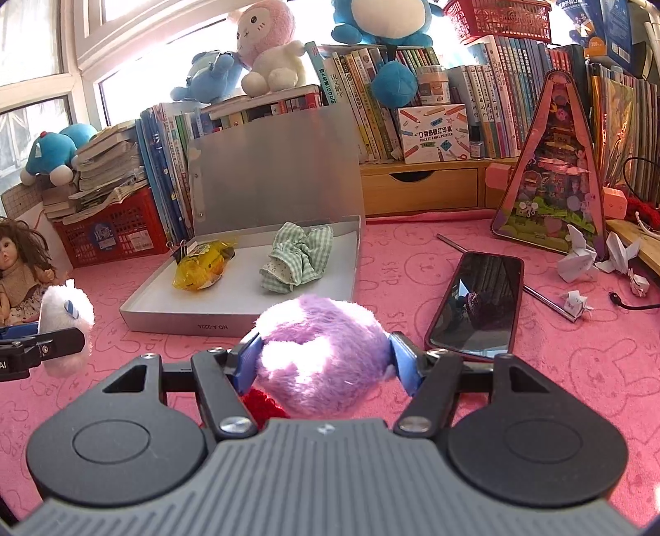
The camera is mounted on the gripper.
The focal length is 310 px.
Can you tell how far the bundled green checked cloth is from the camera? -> 14.3 inches from the camera.
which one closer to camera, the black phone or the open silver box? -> Should be the black phone.
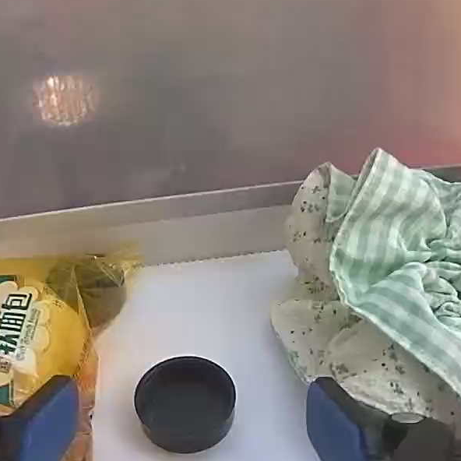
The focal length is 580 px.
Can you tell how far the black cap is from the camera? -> 7.5 inches from the camera.
